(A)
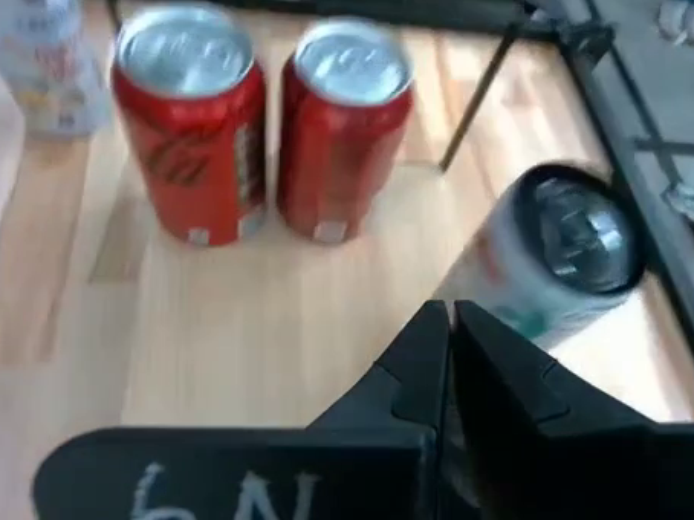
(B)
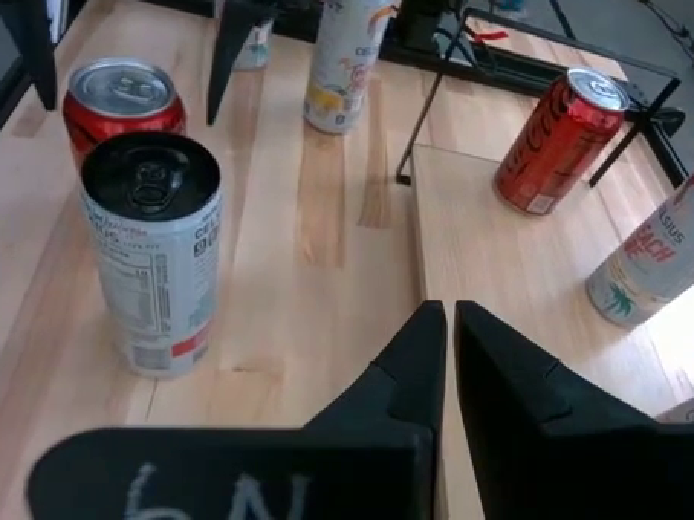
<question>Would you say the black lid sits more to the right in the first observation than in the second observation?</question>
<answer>yes</answer>
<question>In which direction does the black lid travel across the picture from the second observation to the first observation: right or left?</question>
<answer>right</answer>
